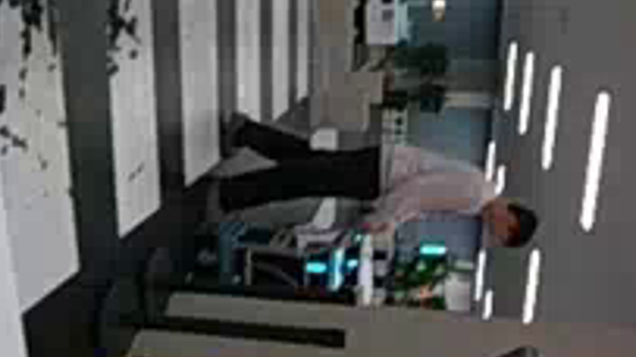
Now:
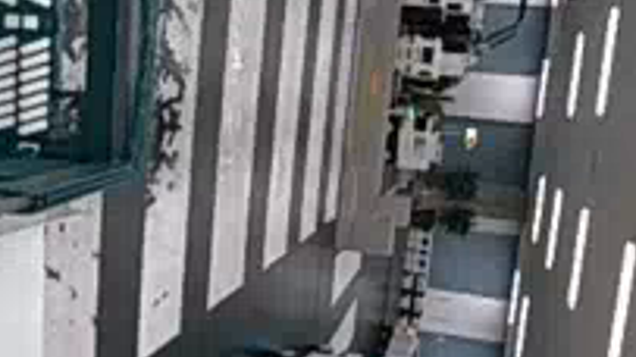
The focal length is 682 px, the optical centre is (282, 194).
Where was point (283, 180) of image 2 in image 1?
[250, 52]
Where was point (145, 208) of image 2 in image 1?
[109, 77]
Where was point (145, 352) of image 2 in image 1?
[126, 227]
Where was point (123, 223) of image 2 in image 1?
[87, 93]
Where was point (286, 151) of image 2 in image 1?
[251, 21]
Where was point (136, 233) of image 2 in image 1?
[102, 104]
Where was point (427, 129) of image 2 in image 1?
[394, 1]
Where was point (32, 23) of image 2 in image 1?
out of view
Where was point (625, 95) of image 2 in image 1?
out of view
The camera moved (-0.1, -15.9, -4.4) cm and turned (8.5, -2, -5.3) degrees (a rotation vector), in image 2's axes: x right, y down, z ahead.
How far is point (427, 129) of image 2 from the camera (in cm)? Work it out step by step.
Same point in image 1: (394, 1)
Lens distortion: small
Corrected for the turn = (394, 1) rotated by (-8.5, 2, 5.3) degrees = (427, 117)
Shift in y = 117 - 129 = -12 px
Pixels from centre = 117 - 194 = -77 px
Depth = (focal length * move down - pixels from centre * move ahead) / shift = (682 * (-15.9) - (-77) * (-4.4)) / (-12) = (-10843.8 - 338.8) / (-12) = -11182.6 / (-12) = 931.9 cm
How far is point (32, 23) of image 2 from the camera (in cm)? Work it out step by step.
Same point in image 1: out of view, so can't triangulate
Depth ≈ 46.0 cm
